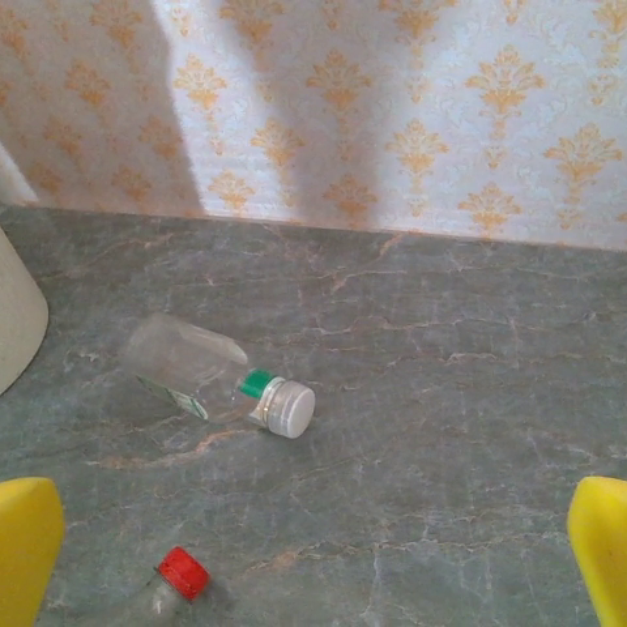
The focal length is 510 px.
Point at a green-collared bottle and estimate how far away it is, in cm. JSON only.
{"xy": [217, 372], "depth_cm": 38.5}
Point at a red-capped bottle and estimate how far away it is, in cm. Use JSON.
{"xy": [178, 581], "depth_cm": 30.1}
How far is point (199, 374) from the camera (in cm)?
38.5
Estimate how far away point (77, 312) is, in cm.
53.9
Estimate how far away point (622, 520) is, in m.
0.079
